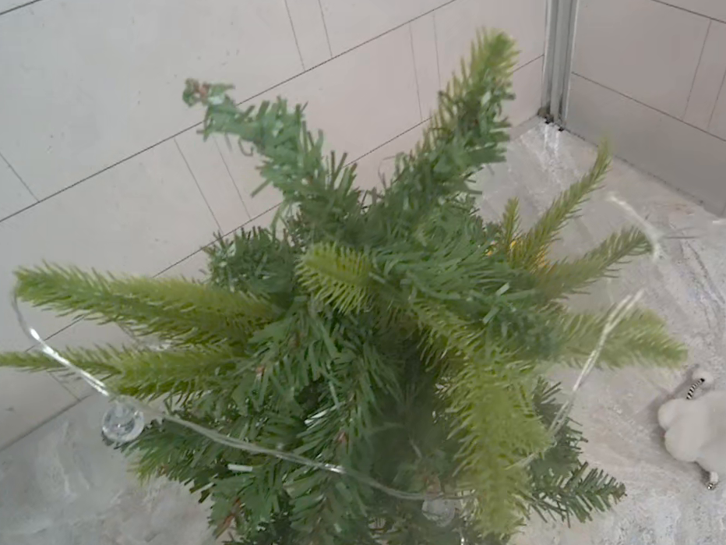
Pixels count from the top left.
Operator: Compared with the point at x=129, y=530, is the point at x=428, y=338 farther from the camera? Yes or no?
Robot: no
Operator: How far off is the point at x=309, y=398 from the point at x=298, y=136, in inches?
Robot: 3.9
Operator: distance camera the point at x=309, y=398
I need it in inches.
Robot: 8.9
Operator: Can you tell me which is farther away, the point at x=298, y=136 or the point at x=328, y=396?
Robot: point at x=328, y=396
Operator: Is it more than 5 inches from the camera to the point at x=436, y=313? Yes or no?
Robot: yes
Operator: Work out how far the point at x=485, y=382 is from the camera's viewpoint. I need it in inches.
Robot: 6.8
